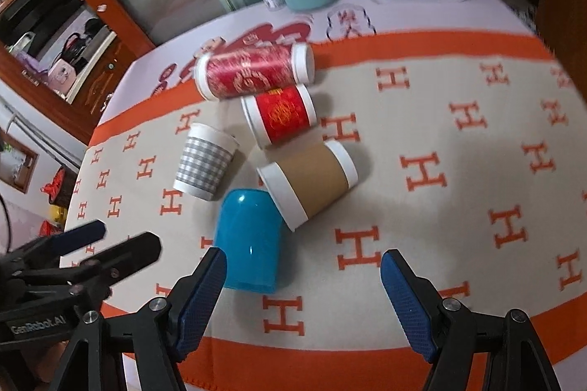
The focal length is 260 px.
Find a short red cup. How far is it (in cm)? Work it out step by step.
Position in the image: (281, 114)
Edge pixels: (249, 125), (313, 106)
Span in pixels = sqrt((313 - 249)^2 + (125 - 106)^2) = 67 px
Actual span ≈ 7.7 cm
Depth = focal length * actual span / span in pixels = 260 * 7.7 / 67 = 29.9 cm
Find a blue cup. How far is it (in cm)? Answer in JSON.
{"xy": [247, 241], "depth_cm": 23.2}
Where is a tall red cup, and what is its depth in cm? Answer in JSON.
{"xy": [252, 70], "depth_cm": 32.1}
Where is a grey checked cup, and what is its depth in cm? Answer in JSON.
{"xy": [205, 162], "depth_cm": 28.8}
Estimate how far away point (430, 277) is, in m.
0.22
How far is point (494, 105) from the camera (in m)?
0.26
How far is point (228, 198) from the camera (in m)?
0.26
